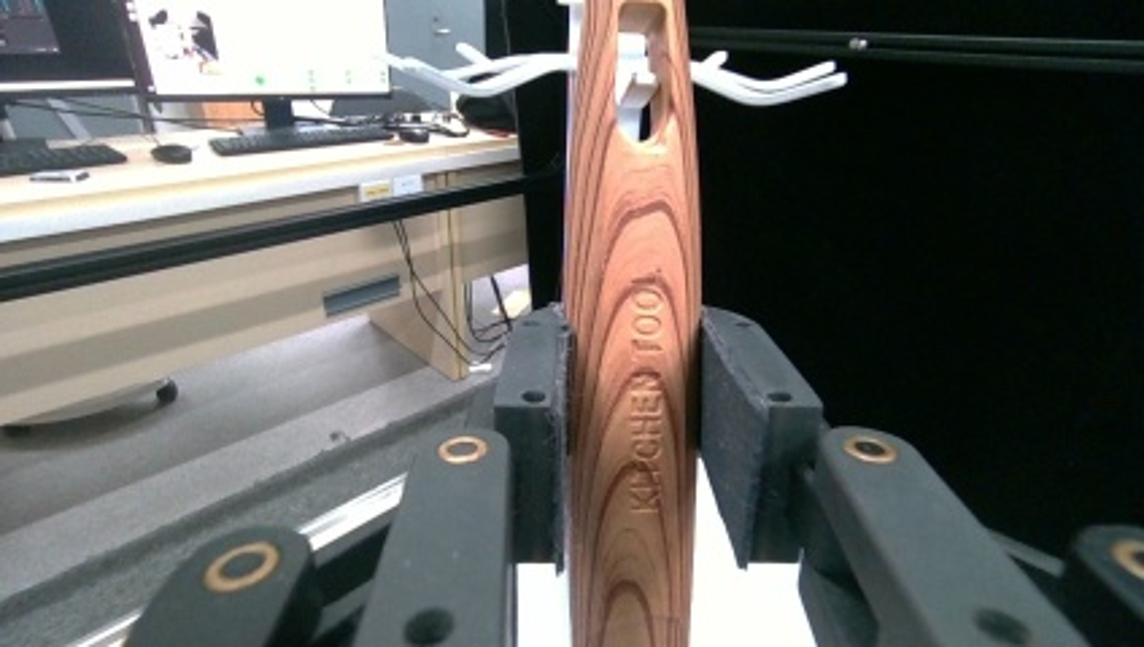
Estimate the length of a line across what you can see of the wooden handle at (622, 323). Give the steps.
True size ≈ 2.1 cm
Opposite edges: (573, 323), (697, 323)
Apparent size = 697 - 573 = 124 px
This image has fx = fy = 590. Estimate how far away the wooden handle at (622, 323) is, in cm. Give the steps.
Distance = focal length × true size / apparent size = 590 × 2.1 / 124 = 10.0 cm
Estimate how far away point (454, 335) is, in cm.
187.9
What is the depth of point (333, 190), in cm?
142.4
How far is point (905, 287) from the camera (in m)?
1.137
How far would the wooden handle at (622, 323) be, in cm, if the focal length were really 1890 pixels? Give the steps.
Distance = focal length × true size / apparent size = 1890 × 2.1 / 124 = 32.0 cm
